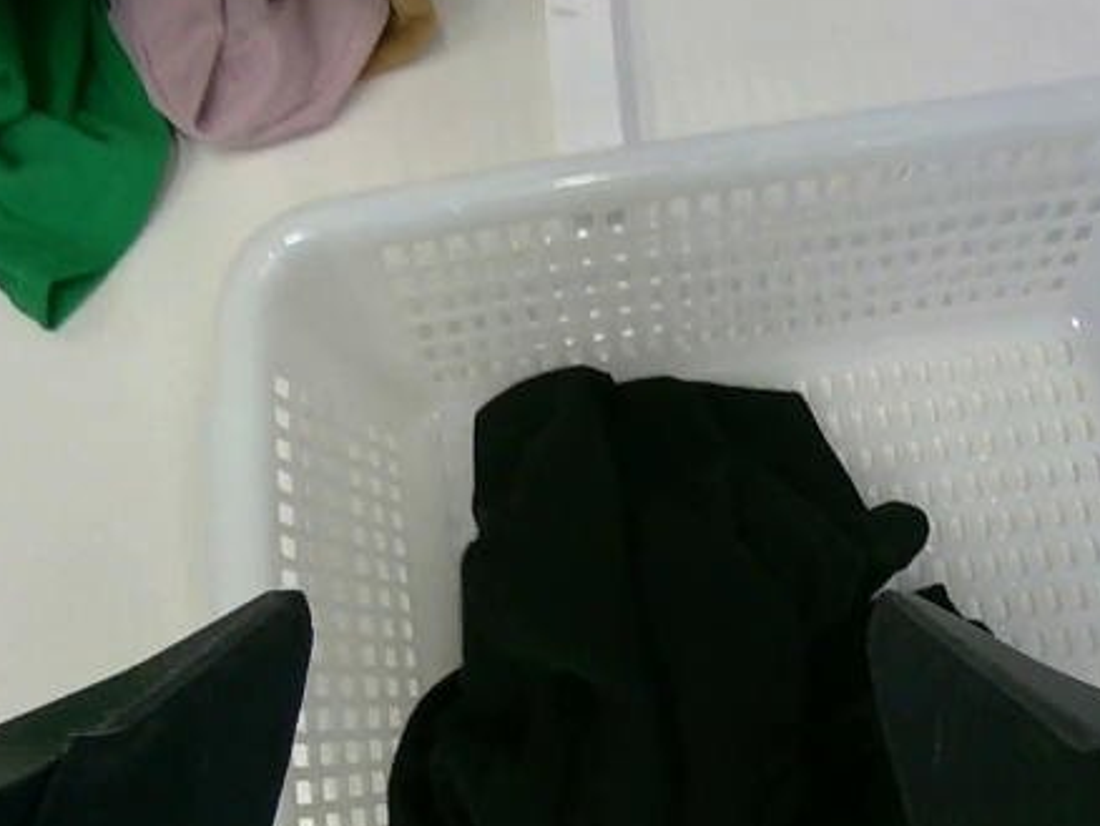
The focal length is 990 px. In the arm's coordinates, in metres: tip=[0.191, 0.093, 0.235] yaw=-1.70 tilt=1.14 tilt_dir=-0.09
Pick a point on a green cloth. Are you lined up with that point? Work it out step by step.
Green cloth: pixel (28, 149)
Where the gripper would land if lowered vertically: (631, 676)
Offset right in the picture ≈ -0.259 m
Offset up in the picture ≈ 0.234 m
Picture right, in the arm's axes = (cos(yaw), sin(yaw)) = (cos(-1.70), sin(-1.70)) = (-0.129, -0.992)
Picture up, in the arm's axes = (-sin(yaw), cos(yaw)) = (0.992, -0.129)
Move = offset right · picture right + offset up · picture up = -0.259 · (-0.129, -0.992) + 0.234 · (0.992, -0.129) = (0.266, 0.227) m
Goal = tip + move = (0.191, 0.093) + (0.266, 0.227) = (0.457, 0.320) m
Length of the move = √(0.266² + 0.227²) = 0.350 m
Lined up (within 0.02 m)? 0.350 ≥ 0.02, so no
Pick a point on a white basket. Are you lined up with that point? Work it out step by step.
White basket: pixel (1078, 320)
Where the gripper would land if lowered vertically: (631, 676)
Offset right in the picture ≈ 0.172 m
Offset up in the picture ≈ 0.143 m
Picture right, in the arm's axes = (cos(yaw), sin(yaw)) = (cos(-1.70), sin(-1.70)) = (-0.129, -0.992)
Picture up, in the arm's axes = (-sin(yaw), cos(yaw)) = (0.992, -0.129)
Move = offset right · picture right + offset up · picture up = 0.172 · (-0.129, -0.992) + 0.143 · (0.992, -0.129) = (0.120, -0.189) m
Goal = tip + move = (0.191, 0.093) + (0.120, -0.189) = (0.311, -0.096) m
Length of the move = √(0.120² + (-0.189)²) = 0.224 m
Lined up (within 0.02 m)? 0.224 ≥ 0.02, so no
